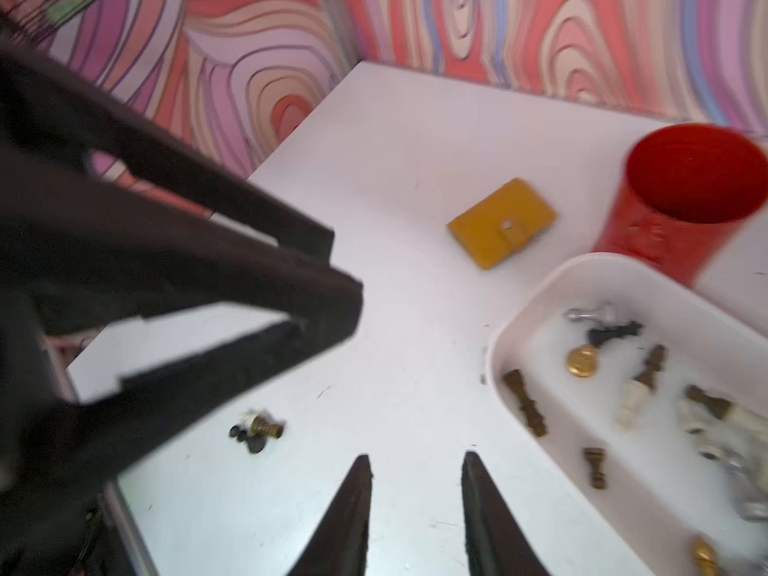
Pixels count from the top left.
Query: how should u move the fingers to reach the red cup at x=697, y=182 (side, height, depth)
In centimeters, please.
Result: 24.2 to the right, 3.6 up, 23.1 forward
Query: Still short of the yellow wallet after the jaws advance 57 centimetres straight ahead? (Y/N)
Result: N
Query: Left or right of the gripper: the yellow wallet?
Result: right
